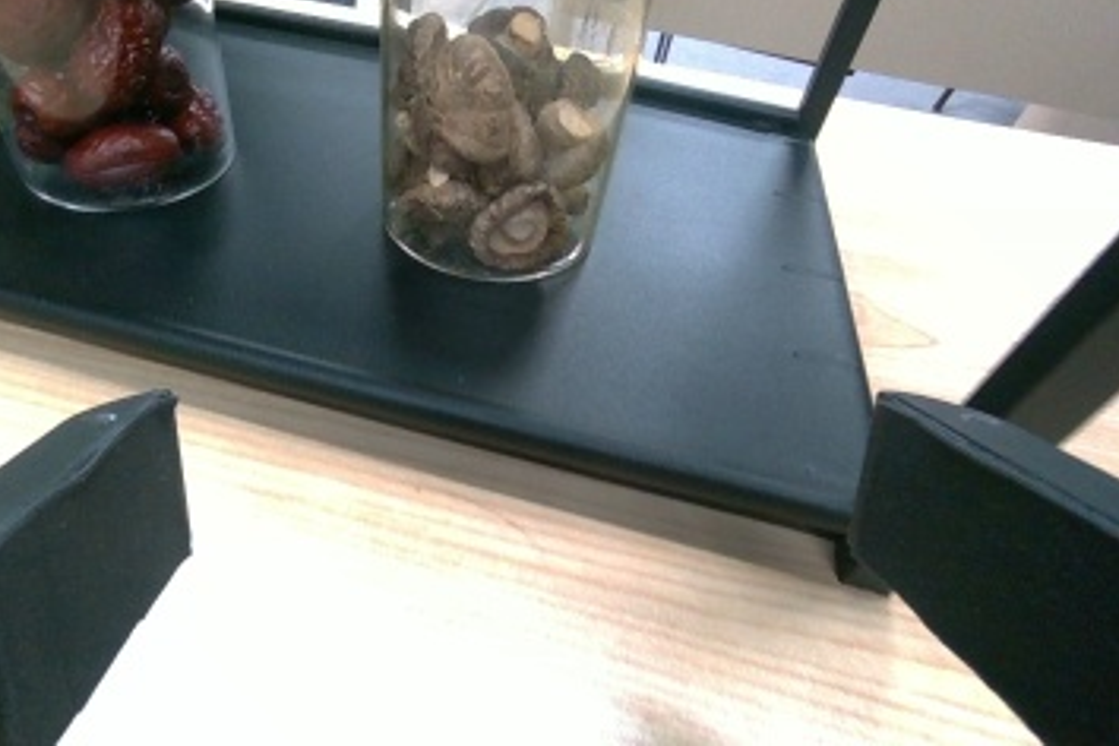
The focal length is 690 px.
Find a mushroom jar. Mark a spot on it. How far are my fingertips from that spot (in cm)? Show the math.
Where the fingertips would meet: pixel (514, 406), depth ≈ 11.2 cm
Mushroom jar: pixel (510, 58), depth ≈ 15.4 cm
Ahead = object depth - fingertip depth = 15.4 - 11.2 = 4.2 cm
Right of the fingertips ≈ 0.3 cm
Down from the fingertips ≈ -7.6 cm
Straight-line distance = √(ahead² + right² + down²) = √(4.2² + 0.3² + (-7.6)²) = 8.7 cm
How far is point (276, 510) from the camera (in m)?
0.14
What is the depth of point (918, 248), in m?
0.24
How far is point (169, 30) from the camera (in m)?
0.18
